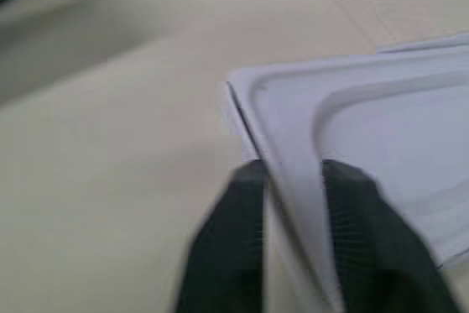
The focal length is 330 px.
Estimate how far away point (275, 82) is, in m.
0.12
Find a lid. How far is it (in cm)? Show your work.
Position in the image: (437, 122)
Opposite edges: (371, 55), (460, 253)
Size in pixels = √((460 - 371)² + (253 - 55)²) = 217 px
True size ≈ 8.8 cm
Depth = focal length × true size / size in pixels = 330 × 8.8 / 217 = 13.4 cm
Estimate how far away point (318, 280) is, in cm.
8.7
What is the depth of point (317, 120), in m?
0.12
